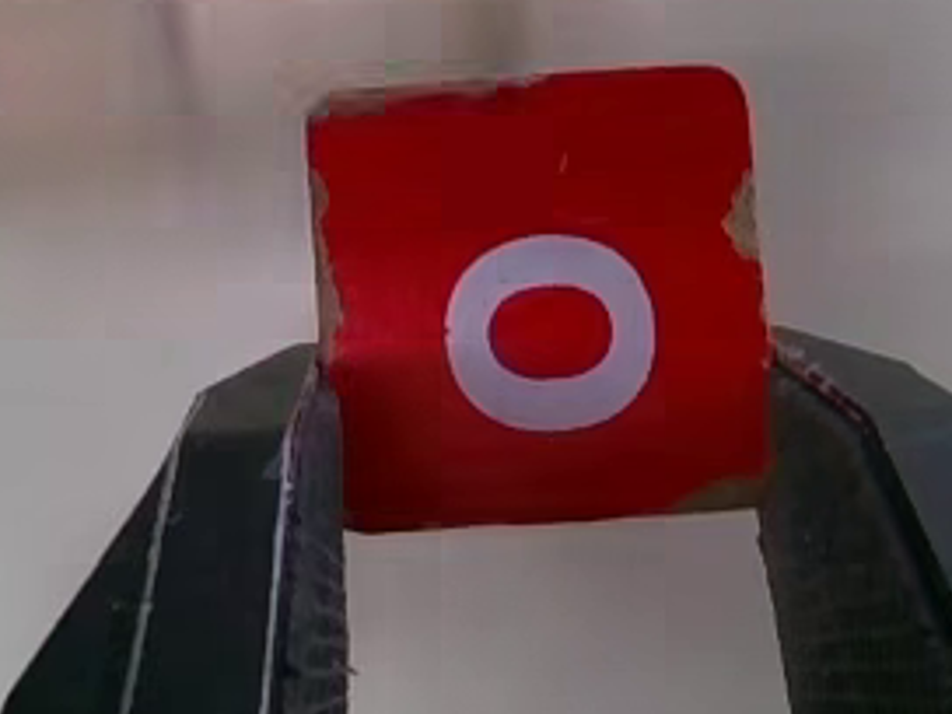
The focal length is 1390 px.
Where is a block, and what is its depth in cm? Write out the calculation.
Location: (537, 302)
Edges: (322, 319), (761, 279)
Apparent size = sqrt((761 - 322)**2 + (319 - 279)**2) = 441 px
Physical size ~ 3.0 cm
Depth = focal length * physical size / apparent size = 1390 * 3.0 / 441 = 9.5 cm
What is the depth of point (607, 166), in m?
0.095
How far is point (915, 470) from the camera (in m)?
0.074
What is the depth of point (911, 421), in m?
0.078
